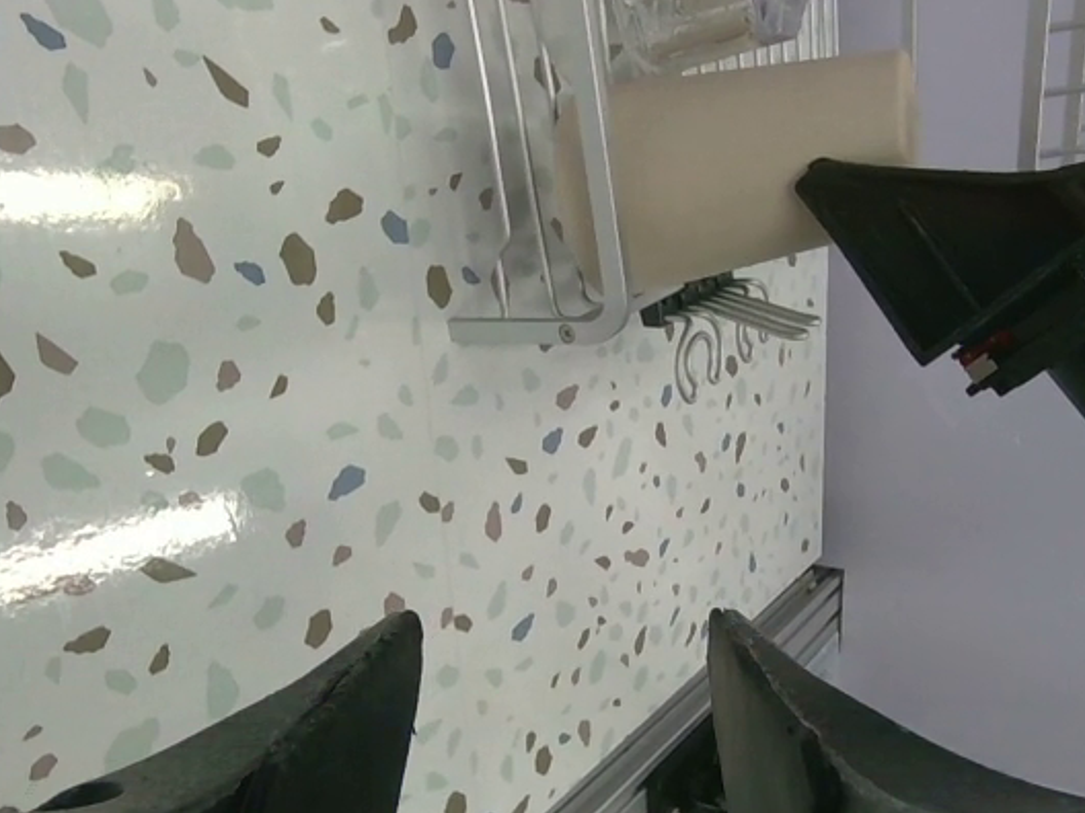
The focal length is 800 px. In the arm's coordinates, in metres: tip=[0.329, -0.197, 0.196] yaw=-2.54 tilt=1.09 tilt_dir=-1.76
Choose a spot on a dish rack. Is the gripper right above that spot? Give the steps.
Dish rack: pixel (545, 48)
Going straight down, the gripper lands at: (110, 504)
Offset right in the image ≈ 0.216 m
Offset up in the image ≈ 0.196 m
Image right, in the arm's axes = (cos(yaw), sin(yaw)) = (cos(-2.54), sin(-2.54)) = (-0.824, -0.566)
Image up, in the arm's axes = (-sin(yaw), cos(yaw)) = (0.566, -0.824)
Move = offset right × image right + offset up × image up = 0.216 × (-0.824, -0.566) + 0.196 × (0.566, -0.824) = (-0.067, -0.284) m
Goal = tip + move = (0.329, -0.197) + (-0.067, -0.284) = (0.262, -0.481) m
Distance to move = √((-0.067)² + (-0.284)²) = 0.292 m
Lined up (within 0.02 m)? 0.292 ≥ 0.02, so no
